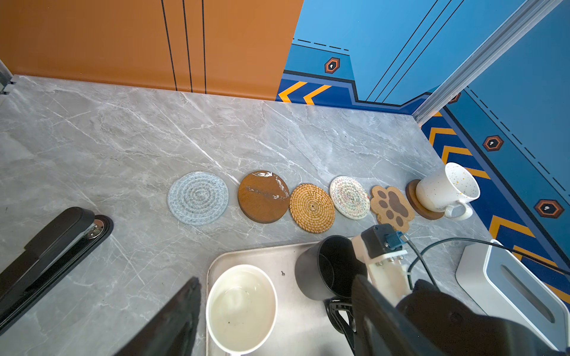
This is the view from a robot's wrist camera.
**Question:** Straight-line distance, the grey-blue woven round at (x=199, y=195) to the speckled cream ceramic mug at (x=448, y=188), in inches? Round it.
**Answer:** Roughly 21 in

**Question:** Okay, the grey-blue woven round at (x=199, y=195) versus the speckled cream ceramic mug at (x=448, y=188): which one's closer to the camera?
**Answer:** The grey-blue woven round

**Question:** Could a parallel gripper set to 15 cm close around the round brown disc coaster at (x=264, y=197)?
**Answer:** Yep

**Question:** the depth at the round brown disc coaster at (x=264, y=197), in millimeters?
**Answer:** Roughly 411 mm

